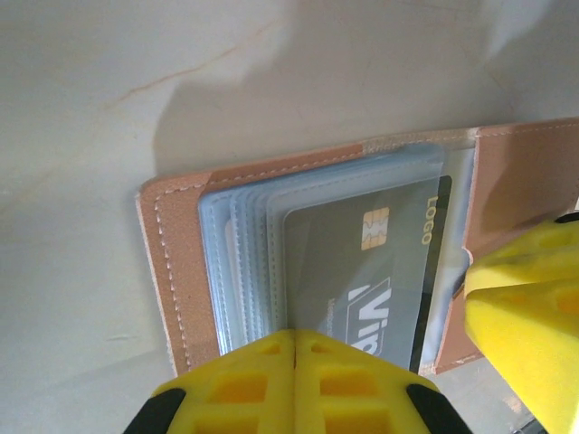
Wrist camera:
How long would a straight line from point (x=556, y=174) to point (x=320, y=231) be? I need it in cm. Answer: 11.2 centimeters
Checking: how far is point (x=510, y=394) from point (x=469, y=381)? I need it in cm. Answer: 7.0 centimeters
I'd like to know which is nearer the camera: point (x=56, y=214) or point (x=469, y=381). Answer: point (x=56, y=214)
